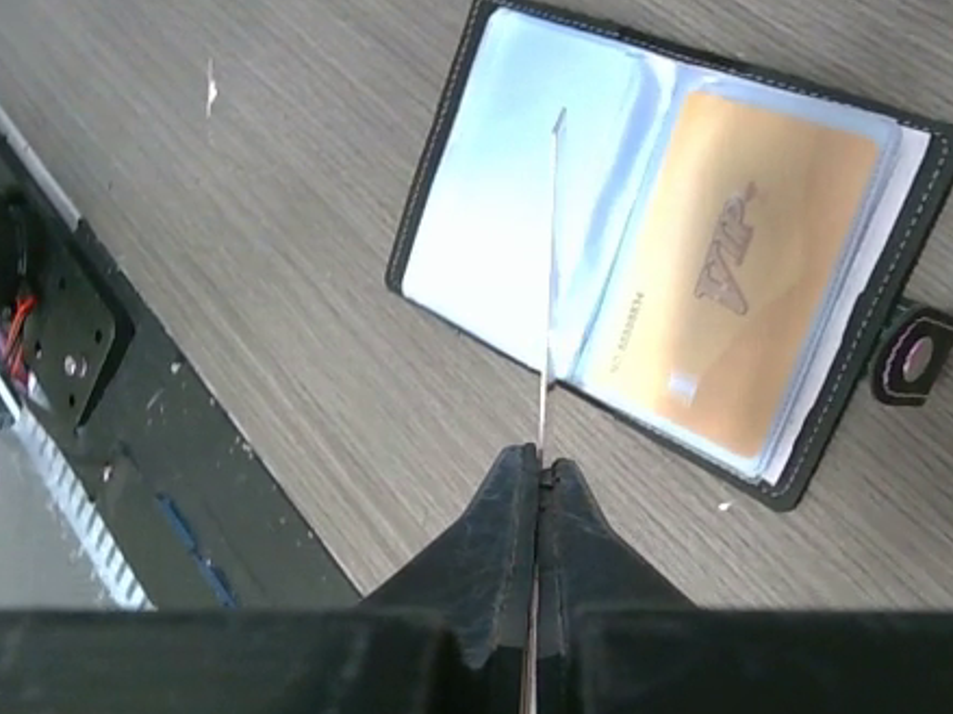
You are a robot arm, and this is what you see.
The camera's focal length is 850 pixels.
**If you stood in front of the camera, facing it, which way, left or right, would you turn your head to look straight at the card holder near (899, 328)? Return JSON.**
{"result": "left"}

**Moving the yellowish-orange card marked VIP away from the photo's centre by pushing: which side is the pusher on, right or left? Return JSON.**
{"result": "left"}

